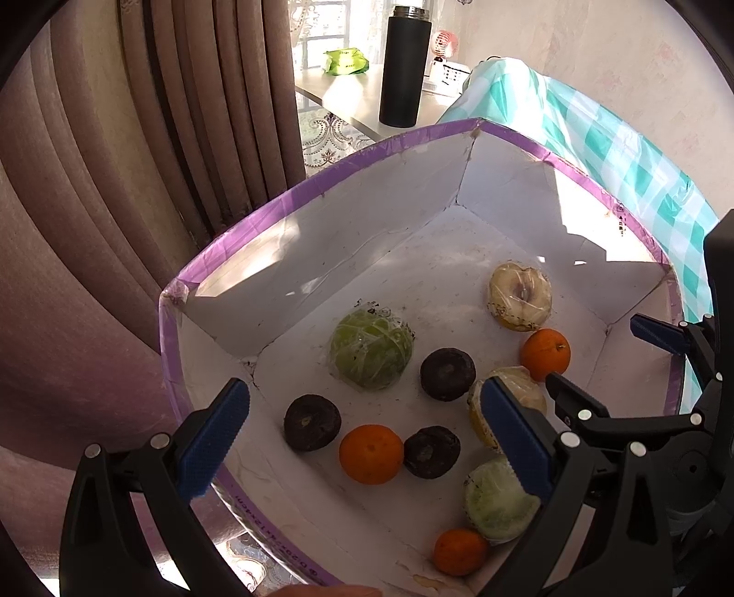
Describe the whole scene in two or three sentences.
A white box with purple taped edges holds several round, produce-like items, some of them wrapped in clear plastic. Black gripper parts with blue pads reach in from the bottom and right. Behind the box are brown curtains, a table with a black flask on it, and a teal and white checked cloth.

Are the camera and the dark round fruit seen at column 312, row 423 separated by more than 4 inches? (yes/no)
yes

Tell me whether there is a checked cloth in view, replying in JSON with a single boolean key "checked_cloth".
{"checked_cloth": true}

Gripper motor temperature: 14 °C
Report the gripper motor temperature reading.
14 °C

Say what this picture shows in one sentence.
A gripper is held over a white box with purple edges that contains orange, dark, green and yellowish round items.

